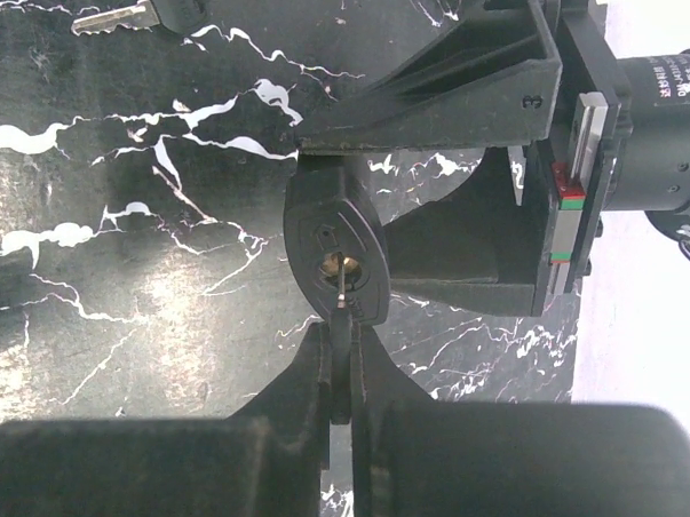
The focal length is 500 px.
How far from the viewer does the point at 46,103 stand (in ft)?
0.548

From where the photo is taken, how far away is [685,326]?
574 millimetres

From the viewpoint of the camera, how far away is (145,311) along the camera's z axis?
0.201 meters

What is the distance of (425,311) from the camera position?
35.9cm

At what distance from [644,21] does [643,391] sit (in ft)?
1.462

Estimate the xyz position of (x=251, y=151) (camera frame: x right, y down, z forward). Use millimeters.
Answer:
(-43, -49, 230)

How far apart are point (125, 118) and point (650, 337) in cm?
63.6

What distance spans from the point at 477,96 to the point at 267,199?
0.128m

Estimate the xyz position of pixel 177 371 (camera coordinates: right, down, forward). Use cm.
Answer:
(-7.2, 4.9, 21.4)

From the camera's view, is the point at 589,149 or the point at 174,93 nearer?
the point at 589,149

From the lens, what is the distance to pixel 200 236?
216 millimetres

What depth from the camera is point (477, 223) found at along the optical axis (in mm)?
207

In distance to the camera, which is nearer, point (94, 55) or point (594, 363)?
point (94, 55)

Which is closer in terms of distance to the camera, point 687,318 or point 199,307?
point 199,307

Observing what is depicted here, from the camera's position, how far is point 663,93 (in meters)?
0.163

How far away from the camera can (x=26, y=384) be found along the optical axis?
171 millimetres

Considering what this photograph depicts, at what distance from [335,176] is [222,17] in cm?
10.9

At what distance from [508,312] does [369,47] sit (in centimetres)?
17.4

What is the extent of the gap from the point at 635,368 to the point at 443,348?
0.379m

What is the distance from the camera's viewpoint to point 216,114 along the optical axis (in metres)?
0.215

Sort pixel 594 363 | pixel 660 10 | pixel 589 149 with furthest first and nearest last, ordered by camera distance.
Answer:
pixel 594 363 > pixel 660 10 > pixel 589 149

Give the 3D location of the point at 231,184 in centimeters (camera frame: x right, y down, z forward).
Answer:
(-5.1, -3.3, 22.4)

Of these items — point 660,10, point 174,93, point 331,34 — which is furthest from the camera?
point 660,10
